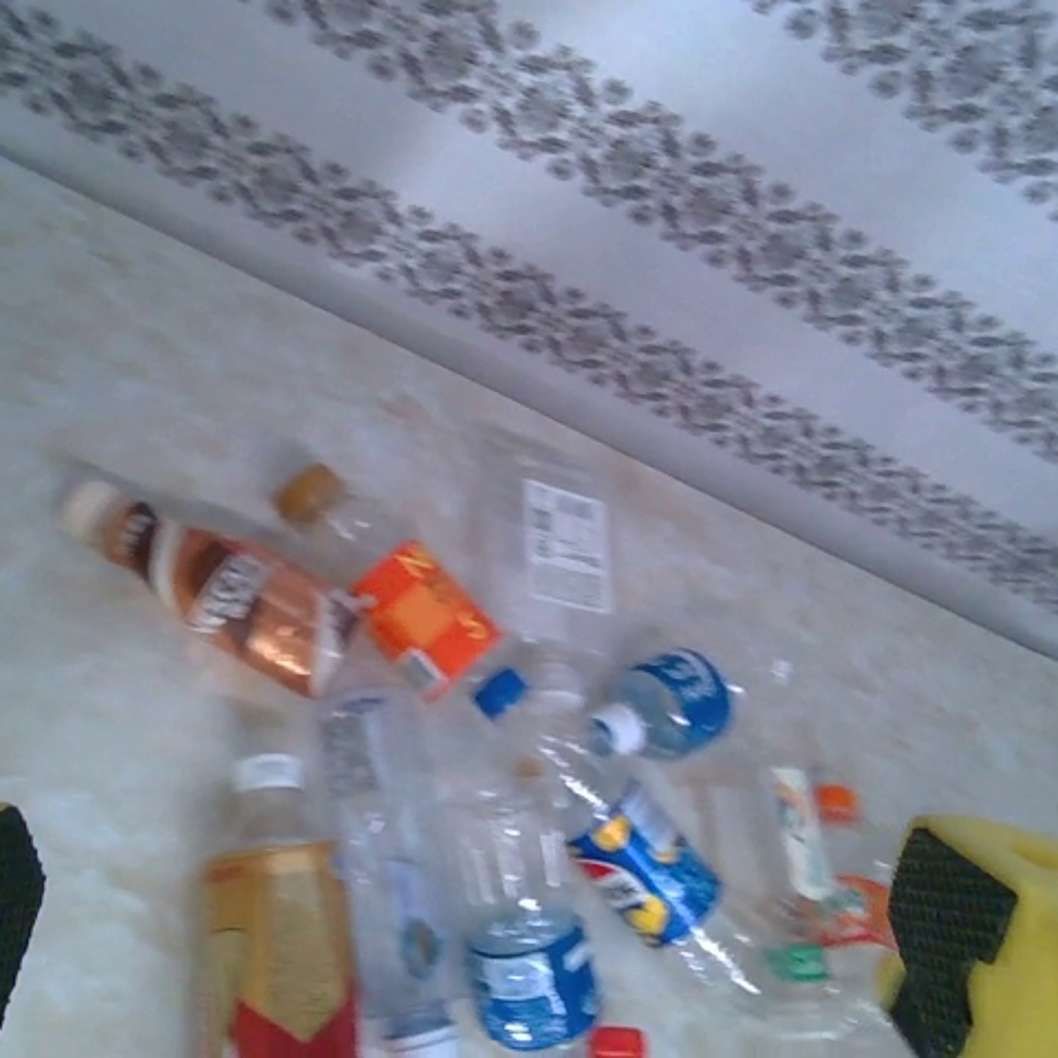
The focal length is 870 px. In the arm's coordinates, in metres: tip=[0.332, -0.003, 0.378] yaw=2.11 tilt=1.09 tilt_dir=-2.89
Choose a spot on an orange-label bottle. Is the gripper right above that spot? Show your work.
Orange-label bottle: at (428, 627)
Where the gripper would land: (49, 1019)
Gap right in the image ≈ 0.141 m
Gap up in the image ≈ 0.192 m
Image right, in the arm's axes = (cos(yaw), sin(yaw)) = (cos(2.11), sin(2.11)) = (-0.513, 0.858)
Image up, in the arm's axes = (-sin(yaw), cos(yaw)) = (-0.858, -0.513)
Move = gap right × image right + gap up × image up = 0.141 × (-0.513, 0.858) + 0.192 × (-0.858, -0.513) = (-0.237, 0.022) m
Goal = tip + move = (0.332, -0.003) + (-0.237, 0.022) = (0.095, 0.019) m
Distance to move = √((-0.237)² + 0.022²) = 0.238 m
Lined up (within 0.02 m)? 0.238 ≥ 0.02, so no
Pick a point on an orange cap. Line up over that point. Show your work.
Orange cap: at (316, 490)
Where the gripper would land: (49, 1019)
Gap right in the image ≈ 0.074 m
Gap up in the image ≈ 0.268 m
Image right, in the arm's axes = (cos(yaw), sin(yaw)) = (cos(2.11), sin(2.11)) = (-0.513, 0.858)
Image up, in the arm's axes = (-sin(yaw), cos(yaw)) = (-0.858, -0.513)
Move = gap right × image right + gap up × image up = 0.074 × (-0.513, 0.858) + 0.268 × (-0.858, -0.513) = (-0.268, -0.074) m
Goal = tip + move = (0.332, -0.003) + (-0.268, -0.074) = (0.064, -0.077) m
Distance to move = √((-0.268)² + (-0.074)²) = 0.278 m
Lined up before moving (within 0.02 m)? 0.278 ≥ 0.02, so no
